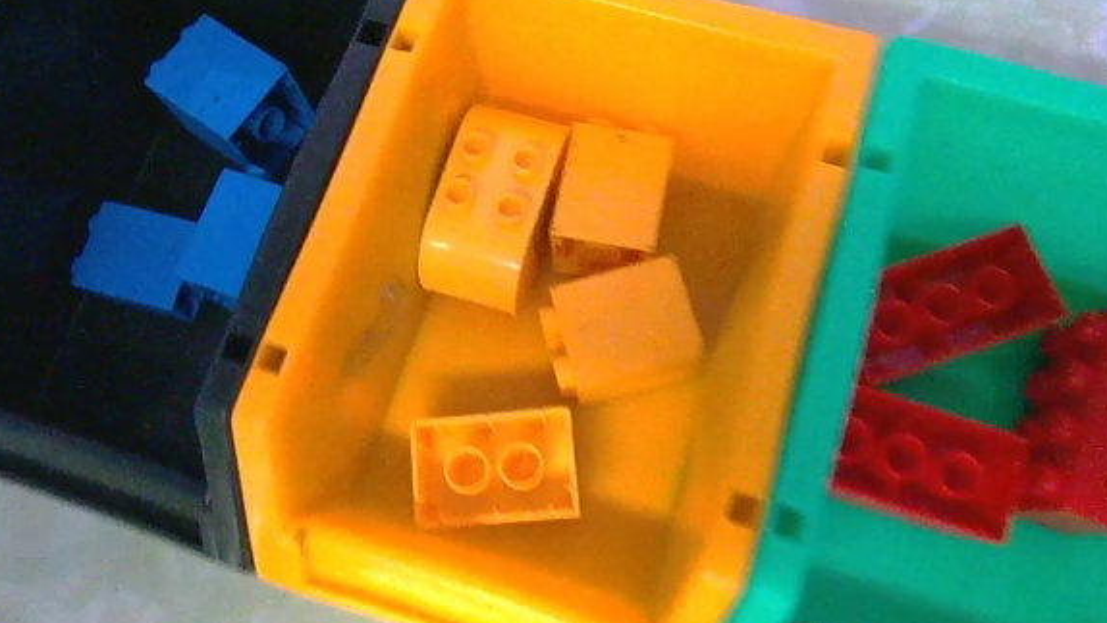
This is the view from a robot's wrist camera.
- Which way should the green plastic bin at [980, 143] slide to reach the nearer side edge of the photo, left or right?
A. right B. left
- A.
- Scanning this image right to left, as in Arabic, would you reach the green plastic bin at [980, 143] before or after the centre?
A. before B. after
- A.
